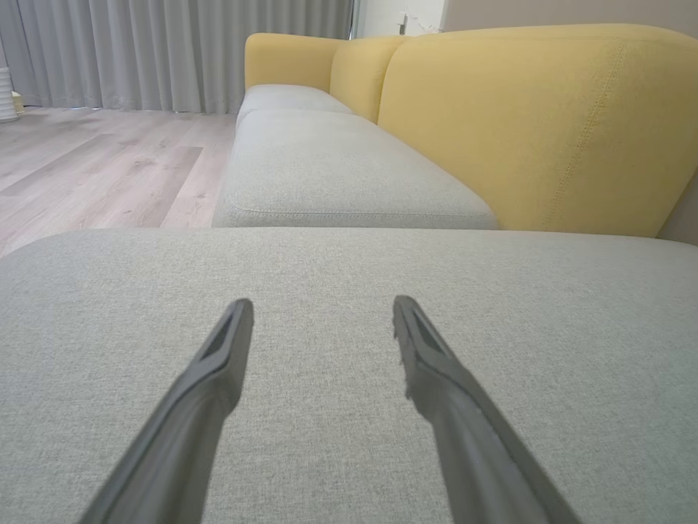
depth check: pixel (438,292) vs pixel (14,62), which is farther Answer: The more distant is pixel (14,62).
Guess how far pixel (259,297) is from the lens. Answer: Pixel (259,297) sits about 31.2cm away.
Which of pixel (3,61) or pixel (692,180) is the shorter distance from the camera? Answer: Pixel (692,180) is closest.
